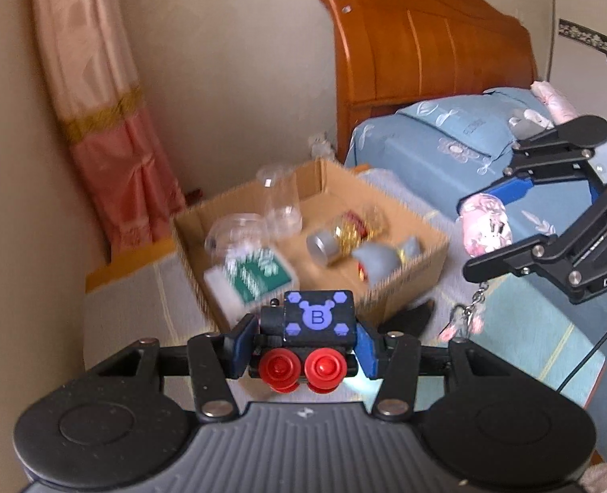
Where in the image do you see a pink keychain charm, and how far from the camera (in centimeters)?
(486, 225), 15.9 cm
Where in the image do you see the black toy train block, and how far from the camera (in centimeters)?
(312, 329), 13.1 cm
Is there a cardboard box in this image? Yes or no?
Yes
